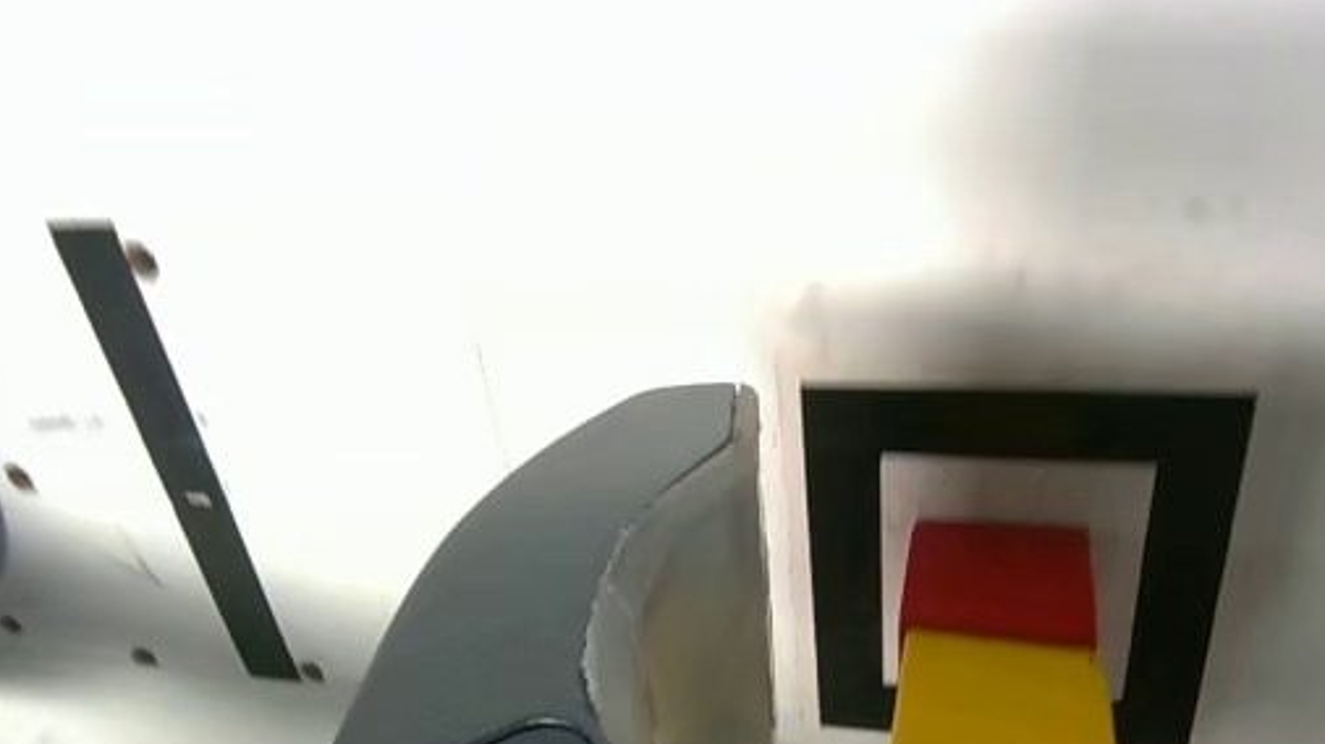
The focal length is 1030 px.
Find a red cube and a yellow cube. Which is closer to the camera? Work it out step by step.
Red cube: at (983, 580), depth ~ 22.4 cm
Yellow cube: at (1001, 724), depth ~ 19.1 cm
Depths: 19.1 < 22.4
Closer: yellow cube
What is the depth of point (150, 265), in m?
0.257
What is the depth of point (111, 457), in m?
0.295
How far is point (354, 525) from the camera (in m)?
0.288
